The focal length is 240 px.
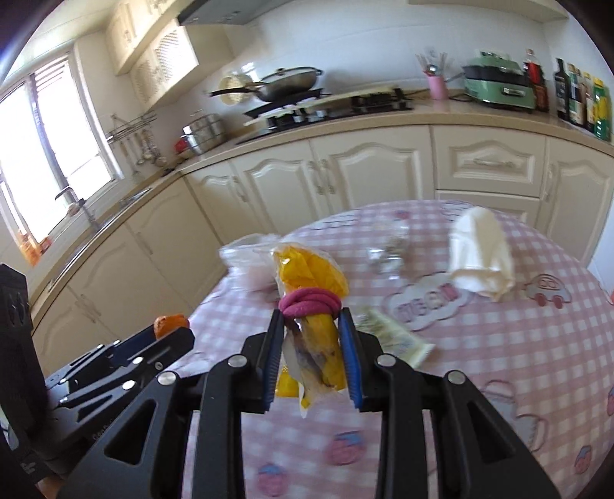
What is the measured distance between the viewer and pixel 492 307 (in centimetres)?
17.8

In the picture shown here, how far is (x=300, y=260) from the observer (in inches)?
4.86

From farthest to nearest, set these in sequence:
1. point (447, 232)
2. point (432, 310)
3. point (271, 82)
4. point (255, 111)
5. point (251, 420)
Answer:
point (255, 111)
point (271, 82)
point (447, 232)
point (432, 310)
point (251, 420)

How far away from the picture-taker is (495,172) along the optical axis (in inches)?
20.99

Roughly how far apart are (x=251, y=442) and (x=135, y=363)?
127 millimetres

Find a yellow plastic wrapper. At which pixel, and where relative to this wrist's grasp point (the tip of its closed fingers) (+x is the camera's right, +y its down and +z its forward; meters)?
(312, 357), offset (0.001, 0.011, -0.024)

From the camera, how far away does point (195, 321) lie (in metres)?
0.290

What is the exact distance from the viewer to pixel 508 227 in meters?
0.237

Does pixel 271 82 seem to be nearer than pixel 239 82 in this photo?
Yes

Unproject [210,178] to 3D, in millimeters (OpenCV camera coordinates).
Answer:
(-500, -397, 1080)

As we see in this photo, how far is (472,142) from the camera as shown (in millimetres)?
517

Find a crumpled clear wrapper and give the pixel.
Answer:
(387, 249)

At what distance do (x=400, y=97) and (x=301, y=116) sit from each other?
41.3 cm

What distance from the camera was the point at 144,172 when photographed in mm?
1365

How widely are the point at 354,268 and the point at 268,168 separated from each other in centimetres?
76.5

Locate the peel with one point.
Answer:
(168, 324)

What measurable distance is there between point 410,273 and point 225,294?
0.241m

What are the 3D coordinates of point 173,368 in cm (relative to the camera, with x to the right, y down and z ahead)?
(-16.7, 13.7, 23.4)

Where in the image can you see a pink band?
[309, 303]

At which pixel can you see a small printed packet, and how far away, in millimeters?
(391,338), 195 millimeters

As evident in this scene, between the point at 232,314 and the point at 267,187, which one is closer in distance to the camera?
the point at 232,314

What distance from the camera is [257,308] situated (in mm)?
278
